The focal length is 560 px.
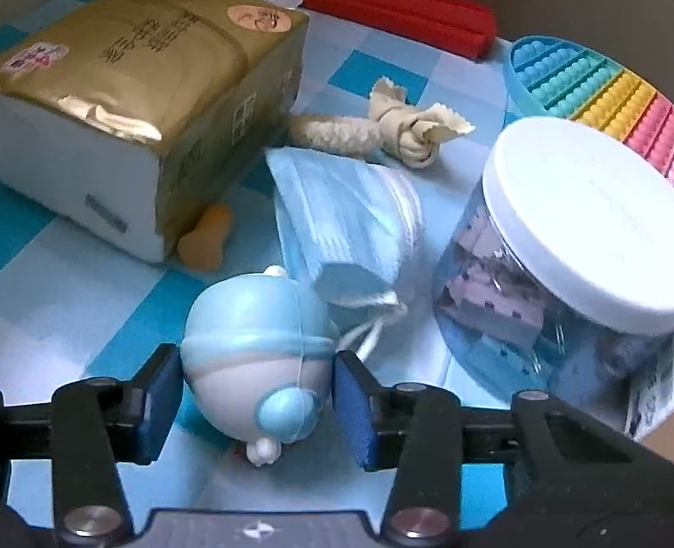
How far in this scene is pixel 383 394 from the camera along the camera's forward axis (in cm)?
11.6

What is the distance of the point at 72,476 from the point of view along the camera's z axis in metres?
0.070

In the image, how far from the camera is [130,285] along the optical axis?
0.632 feet

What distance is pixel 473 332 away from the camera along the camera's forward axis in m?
0.198

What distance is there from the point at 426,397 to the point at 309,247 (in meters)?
0.076

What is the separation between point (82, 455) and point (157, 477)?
0.084 m

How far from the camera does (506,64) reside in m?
0.378

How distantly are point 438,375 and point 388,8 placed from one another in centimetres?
28.6

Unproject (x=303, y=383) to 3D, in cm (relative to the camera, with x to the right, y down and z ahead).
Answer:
(-0.8, 2.8, 13.8)

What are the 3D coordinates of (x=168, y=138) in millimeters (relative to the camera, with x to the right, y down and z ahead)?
(-52, -42, 163)

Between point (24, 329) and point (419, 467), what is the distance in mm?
149

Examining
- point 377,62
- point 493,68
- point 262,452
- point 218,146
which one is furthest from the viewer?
point 493,68

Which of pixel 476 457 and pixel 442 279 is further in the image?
pixel 442 279

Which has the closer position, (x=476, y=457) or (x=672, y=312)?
(x=476, y=457)

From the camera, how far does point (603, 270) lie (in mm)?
155

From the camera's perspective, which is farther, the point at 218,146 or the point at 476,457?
the point at 218,146

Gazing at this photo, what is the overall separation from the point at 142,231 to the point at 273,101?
9.2 centimetres

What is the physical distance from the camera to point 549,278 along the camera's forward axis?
0.159 meters

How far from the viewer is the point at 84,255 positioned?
19.6cm

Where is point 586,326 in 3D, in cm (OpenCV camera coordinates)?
(8.0, 1.8, 16.4)

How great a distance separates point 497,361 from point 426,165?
0.116 m

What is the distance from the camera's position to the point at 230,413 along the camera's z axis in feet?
0.447

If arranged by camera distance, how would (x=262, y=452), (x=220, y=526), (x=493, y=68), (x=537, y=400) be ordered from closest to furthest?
(x=220, y=526)
(x=537, y=400)
(x=262, y=452)
(x=493, y=68)
